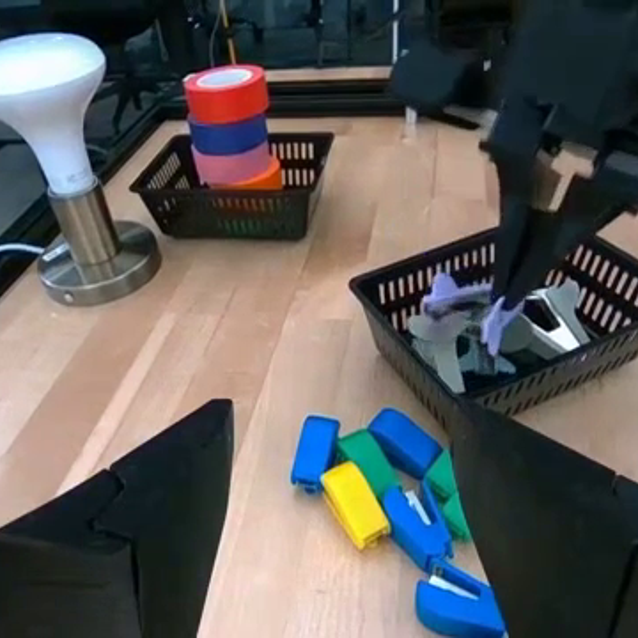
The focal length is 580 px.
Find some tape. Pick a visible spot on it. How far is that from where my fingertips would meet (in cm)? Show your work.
Where the fingertips would meet: pixel (340, 426), depth ≈ 11.0 cm
Tape: pixel (224, 89), depth ≈ 42.8 cm
Ahead = object depth − fingertip depth = 42.8 − 11.0 = 31.8 cm
Right of the fingertips ≈ -5.7 cm
Down from the fingertips ≈ -19.6 cm
Straight-line distance = √(ahead² + right² + down²) = √(31.8² + (-5.7)² + (-19.6)²) = 37.8 cm
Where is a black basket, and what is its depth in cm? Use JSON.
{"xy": [197, 211], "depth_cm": 48.4}
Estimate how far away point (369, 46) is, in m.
3.45
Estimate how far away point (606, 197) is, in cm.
25.2
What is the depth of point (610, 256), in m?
0.35
